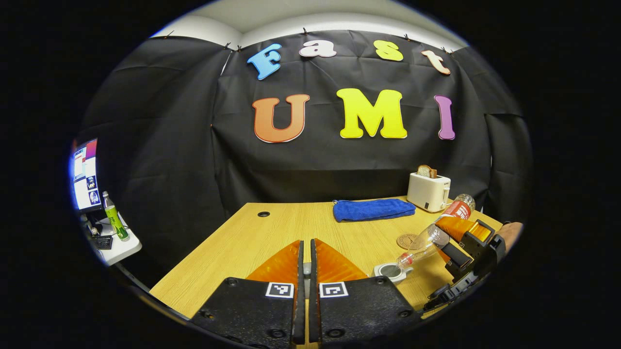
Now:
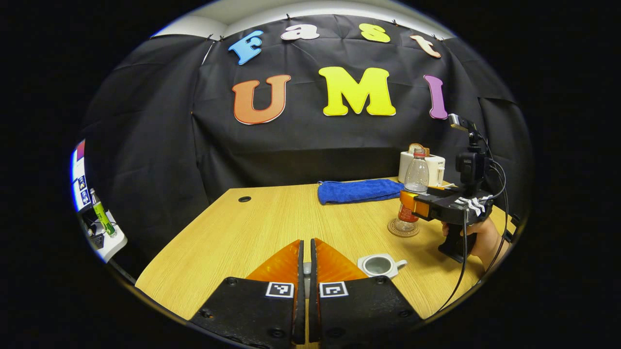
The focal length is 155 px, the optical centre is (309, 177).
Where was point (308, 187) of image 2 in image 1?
[324, 205]
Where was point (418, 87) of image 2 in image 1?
[429, 108]
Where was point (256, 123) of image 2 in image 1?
[276, 142]
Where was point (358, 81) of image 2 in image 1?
[373, 104]
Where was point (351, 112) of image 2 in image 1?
[366, 135]
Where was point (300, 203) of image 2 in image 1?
[317, 220]
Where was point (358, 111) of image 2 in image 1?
[372, 134]
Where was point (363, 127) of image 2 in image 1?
[377, 150]
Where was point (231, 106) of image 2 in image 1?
[251, 122]
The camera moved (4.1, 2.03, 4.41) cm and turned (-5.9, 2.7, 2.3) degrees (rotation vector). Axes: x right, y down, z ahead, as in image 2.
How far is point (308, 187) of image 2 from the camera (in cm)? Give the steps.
Match in image 1: (324, 205)
Lens distortion: small
With the camera's turn undone = (324, 205) rotated by (5.9, -2.7, -2.3) degrees = (317, 188)
Parallax in x = 317 - 308 = 9 px, too small to triangulate
Depth ≈ 67.5 cm
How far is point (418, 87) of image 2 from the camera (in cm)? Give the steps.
Match in image 1: (429, 108)
Lens distortion: too large to triangulate
Depth ≈ 51.7 cm
